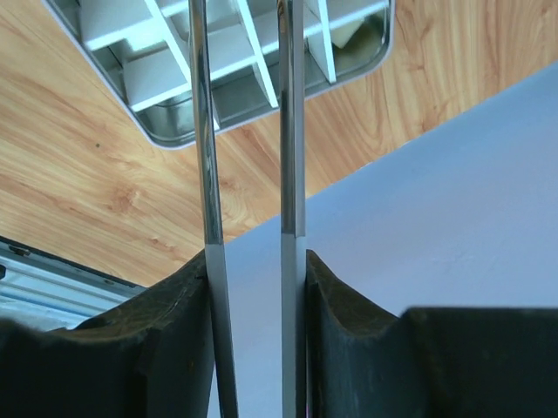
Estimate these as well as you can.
I'm trying to tell which is farther from the camera, the point at x=341, y=254 or the point at x=500, y=287.
(A) the point at x=500, y=287 (B) the point at x=341, y=254
(B)
Estimate how far from the lens the point at x=101, y=229 is.
(A) 0.19 metres (B) 0.09 metres (C) 0.40 metres
(C)
Which is further into the scene, the point at x=384, y=270 or the point at x=184, y=168?
(A) the point at x=184, y=168 (B) the point at x=384, y=270
(B)
please estimate depth for the point at x=236, y=155
(A) 0.13 metres (B) 0.37 metres (C) 0.22 metres
(B)
Estimate how far from the lens the point at x=380, y=255 is.
(A) 0.77 metres (B) 0.46 metres
(B)
Find the real distance, not the image one, between the point at x=101, y=229 and the point at x=380, y=255.
(A) 0.06 metres (B) 0.18 metres (C) 0.11 metres (D) 0.32 metres
(D)
